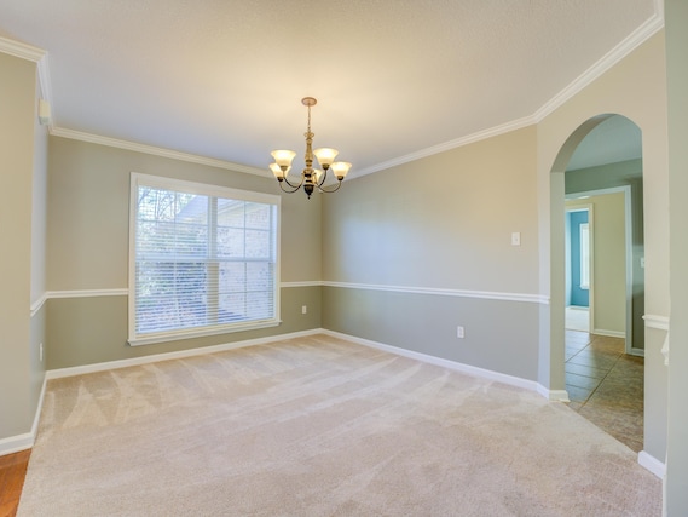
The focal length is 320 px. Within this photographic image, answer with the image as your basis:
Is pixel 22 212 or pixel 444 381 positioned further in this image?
pixel 444 381

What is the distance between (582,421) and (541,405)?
0.99 ft

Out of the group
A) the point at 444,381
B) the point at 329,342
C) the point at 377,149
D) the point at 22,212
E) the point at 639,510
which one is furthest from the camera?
the point at 329,342

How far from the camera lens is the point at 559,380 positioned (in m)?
2.85

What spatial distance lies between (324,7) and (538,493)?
8.83 ft

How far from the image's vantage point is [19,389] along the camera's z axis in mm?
1950

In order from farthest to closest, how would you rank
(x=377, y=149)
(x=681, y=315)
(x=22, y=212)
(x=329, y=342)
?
1. (x=329, y=342)
2. (x=377, y=149)
3. (x=22, y=212)
4. (x=681, y=315)

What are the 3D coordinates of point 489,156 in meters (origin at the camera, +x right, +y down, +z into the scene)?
(1.47, -1.03, 3.33)

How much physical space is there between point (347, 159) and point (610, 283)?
4873 millimetres

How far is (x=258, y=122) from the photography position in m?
3.02

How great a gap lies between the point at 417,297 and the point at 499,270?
1.03 meters

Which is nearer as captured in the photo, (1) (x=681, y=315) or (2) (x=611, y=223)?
(1) (x=681, y=315)

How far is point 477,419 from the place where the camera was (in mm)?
2441

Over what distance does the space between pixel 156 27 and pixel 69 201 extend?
238 centimetres

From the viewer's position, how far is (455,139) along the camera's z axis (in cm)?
351

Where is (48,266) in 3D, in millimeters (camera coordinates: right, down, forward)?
(-2910, 83, 3077)

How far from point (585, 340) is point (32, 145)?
6.88m

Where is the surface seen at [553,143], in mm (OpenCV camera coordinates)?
(1747, -964, 2764)

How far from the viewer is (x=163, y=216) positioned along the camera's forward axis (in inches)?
149

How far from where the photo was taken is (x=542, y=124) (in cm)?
291

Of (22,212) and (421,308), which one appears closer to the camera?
(22,212)

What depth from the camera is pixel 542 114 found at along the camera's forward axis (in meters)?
2.86

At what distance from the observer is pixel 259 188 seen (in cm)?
463
